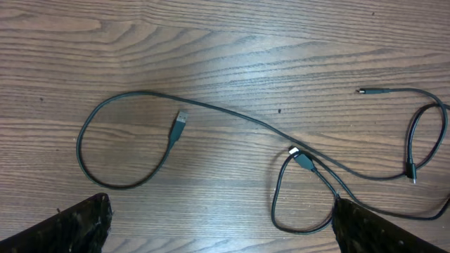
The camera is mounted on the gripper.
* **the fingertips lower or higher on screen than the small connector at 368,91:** Lower.
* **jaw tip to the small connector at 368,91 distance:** 12 in.
